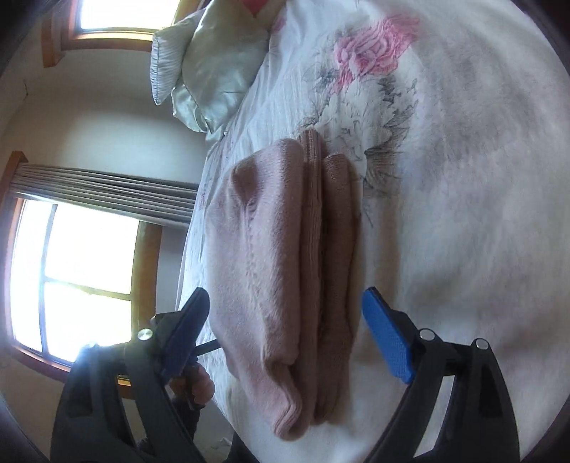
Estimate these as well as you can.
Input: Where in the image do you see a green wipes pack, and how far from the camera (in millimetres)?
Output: I don't see any green wipes pack in this image.
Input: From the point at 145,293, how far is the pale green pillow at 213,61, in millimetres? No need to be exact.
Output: Approximately 1549 millimetres.
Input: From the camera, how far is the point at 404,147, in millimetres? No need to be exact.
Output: Approximately 116 millimetres.
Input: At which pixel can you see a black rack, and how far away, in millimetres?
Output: I don't see the black rack anywhere in the frame.
